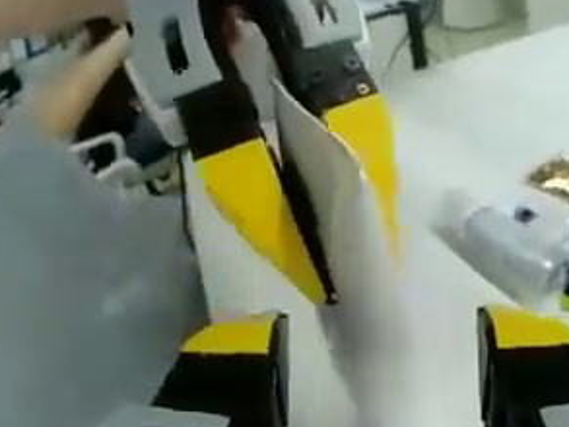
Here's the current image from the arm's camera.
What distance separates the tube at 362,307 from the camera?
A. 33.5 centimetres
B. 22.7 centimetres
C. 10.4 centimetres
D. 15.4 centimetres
C.
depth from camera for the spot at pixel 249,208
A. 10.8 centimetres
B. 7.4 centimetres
A.
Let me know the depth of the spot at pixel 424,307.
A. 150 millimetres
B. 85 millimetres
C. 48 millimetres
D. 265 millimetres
D.
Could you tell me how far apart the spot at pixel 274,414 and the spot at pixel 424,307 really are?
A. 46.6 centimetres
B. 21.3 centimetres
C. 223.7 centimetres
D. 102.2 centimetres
B.
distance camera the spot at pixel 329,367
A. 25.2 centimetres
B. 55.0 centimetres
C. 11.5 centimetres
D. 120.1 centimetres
A.
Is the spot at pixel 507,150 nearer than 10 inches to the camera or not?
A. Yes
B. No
B.
